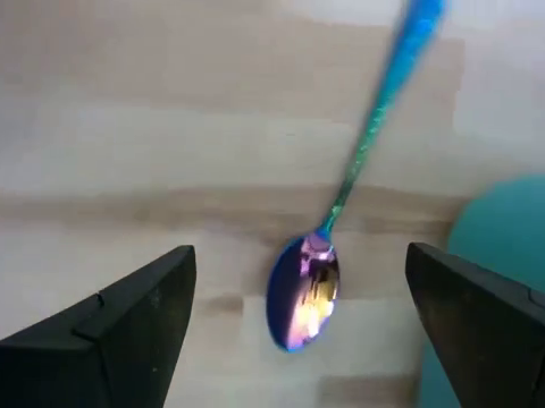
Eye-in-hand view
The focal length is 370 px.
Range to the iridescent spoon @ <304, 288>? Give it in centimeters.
Roughly 18 cm
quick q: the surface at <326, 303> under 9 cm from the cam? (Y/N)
N
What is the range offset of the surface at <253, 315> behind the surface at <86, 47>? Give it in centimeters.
Roughly 3 cm
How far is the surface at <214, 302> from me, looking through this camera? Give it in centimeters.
Roughly 19 cm
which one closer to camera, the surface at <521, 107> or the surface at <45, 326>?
The surface at <45, 326>
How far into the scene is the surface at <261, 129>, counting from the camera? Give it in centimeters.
Roughly 18 cm
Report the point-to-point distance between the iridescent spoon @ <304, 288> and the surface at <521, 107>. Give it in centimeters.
Roughly 15 cm
